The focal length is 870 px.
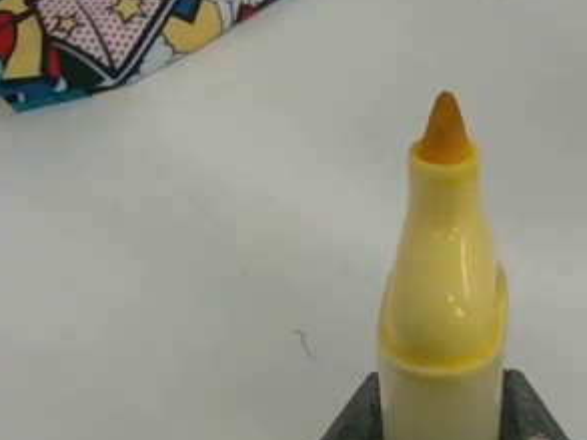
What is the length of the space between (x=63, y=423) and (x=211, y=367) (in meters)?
0.069

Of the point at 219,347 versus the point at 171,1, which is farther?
the point at 171,1

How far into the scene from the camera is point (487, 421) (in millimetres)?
101

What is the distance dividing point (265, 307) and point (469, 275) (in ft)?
1.134

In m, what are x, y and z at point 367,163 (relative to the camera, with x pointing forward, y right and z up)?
(0.472, 0.041, 0.031)

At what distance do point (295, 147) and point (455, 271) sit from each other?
39.2cm

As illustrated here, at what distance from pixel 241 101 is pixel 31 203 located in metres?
0.121

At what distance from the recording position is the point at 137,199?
1.540 feet

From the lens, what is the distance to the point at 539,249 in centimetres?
43.8

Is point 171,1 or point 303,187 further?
point 171,1

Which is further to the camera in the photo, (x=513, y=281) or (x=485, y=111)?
(x=485, y=111)

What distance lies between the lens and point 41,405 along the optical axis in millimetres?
417

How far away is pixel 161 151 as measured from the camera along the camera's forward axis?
48.4 centimetres

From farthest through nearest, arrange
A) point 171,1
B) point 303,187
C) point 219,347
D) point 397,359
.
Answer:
1. point 171,1
2. point 303,187
3. point 219,347
4. point 397,359

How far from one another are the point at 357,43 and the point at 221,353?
0.665ft

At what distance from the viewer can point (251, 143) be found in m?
0.483

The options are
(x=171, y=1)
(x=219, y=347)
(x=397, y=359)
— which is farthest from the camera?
(x=171, y=1)

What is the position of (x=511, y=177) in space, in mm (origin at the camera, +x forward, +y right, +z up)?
(461, 119, 24)

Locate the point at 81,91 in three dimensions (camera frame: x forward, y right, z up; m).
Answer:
(0.495, -0.109, 0.068)

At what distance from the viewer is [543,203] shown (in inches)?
17.79

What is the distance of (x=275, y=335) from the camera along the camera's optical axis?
16.75 inches

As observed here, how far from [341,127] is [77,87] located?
138 mm

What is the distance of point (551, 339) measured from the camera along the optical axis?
412mm
